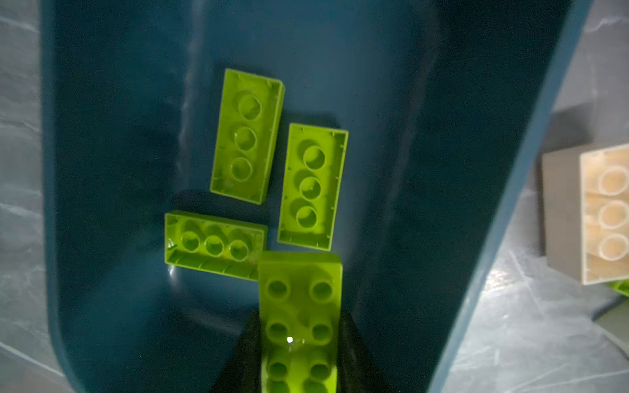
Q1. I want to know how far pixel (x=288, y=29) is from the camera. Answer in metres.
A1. 0.125 metres

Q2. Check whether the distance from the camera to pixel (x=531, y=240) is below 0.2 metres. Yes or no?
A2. Yes

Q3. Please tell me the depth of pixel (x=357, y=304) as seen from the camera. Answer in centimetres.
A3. 14.6 centimetres

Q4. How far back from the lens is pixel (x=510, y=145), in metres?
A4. 0.067 metres

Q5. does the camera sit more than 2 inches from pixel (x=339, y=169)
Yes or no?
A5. Yes

